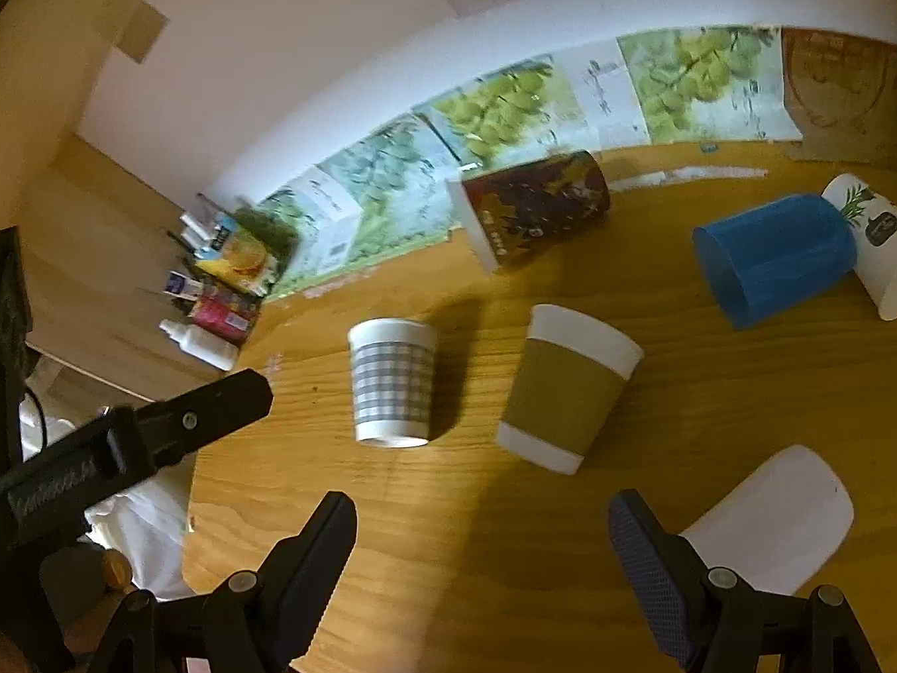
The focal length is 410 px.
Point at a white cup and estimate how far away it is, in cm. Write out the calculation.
Location: (395, 352)
Opposite edges: (352, 382), (432, 382)
Size in the image = 432 − 352 = 80 px
Physical size ≈ 5.8 cm
Depth = focal length × physical size / size in the image = 410 × 5.8 / 80 = 29.7 cm
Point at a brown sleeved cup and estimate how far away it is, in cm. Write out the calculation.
Location: (578, 363)
Opposite edges: (533, 462), (593, 318)
Size in the image = √((593 − 533)² + (462 − 318)²) = 156 px
Physical size ≈ 8.3 cm
Depth = focal length × physical size / size in the image = 410 × 8.3 / 156 = 21.8 cm
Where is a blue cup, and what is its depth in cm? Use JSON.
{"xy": [774, 256], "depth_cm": 18.1}
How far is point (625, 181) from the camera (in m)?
0.313
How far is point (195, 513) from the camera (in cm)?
47.2
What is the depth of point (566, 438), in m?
0.217
